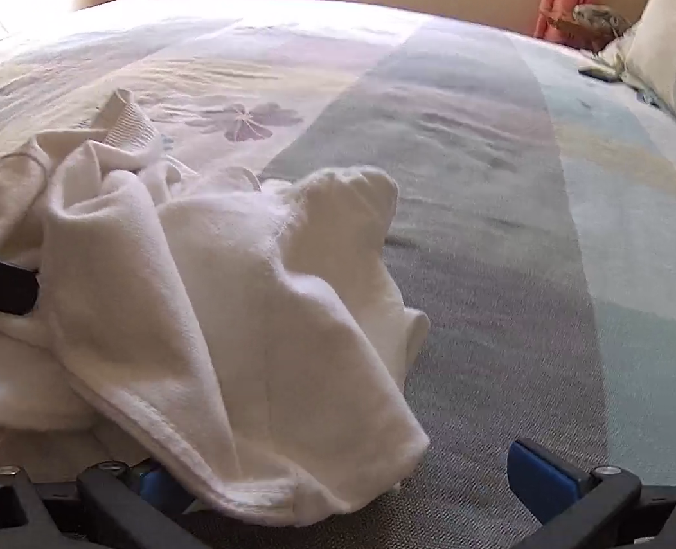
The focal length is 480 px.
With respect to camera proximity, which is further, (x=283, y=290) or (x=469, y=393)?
(x=469, y=393)

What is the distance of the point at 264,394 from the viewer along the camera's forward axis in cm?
13.7

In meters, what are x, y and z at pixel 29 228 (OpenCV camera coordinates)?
(-0.113, -0.020, 0.150)

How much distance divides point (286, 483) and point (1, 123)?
569mm

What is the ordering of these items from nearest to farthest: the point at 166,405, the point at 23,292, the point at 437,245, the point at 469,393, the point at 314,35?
1. the point at 166,405
2. the point at 23,292
3. the point at 469,393
4. the point at 437,245
5. the point at 314,35

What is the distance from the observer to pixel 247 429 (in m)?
0.13

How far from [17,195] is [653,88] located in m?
1.08

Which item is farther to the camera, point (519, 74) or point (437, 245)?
point (519, 74)

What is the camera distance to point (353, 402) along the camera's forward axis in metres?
0.14

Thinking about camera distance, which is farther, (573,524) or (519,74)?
(519,74)

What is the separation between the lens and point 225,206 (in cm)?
16.1

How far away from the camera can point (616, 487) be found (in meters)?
0.07

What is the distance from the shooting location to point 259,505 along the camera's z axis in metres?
0.11

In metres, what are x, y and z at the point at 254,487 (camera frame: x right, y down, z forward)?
(-0.023, 0.055, 0.116)

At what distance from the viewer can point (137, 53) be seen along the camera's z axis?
67.1 centimetres

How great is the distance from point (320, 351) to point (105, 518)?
82mm

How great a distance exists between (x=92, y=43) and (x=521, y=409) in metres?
0.96

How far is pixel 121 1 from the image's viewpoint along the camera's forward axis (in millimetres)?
1461

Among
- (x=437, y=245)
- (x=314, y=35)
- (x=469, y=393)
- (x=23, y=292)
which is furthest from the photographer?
(x=314, y=35)

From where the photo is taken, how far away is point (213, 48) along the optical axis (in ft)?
2.20

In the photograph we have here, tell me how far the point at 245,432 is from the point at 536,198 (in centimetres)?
31.5

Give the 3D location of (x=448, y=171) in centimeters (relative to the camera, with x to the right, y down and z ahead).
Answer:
(8.9, -8.5, 38.0)

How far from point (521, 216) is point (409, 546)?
0.844 feet
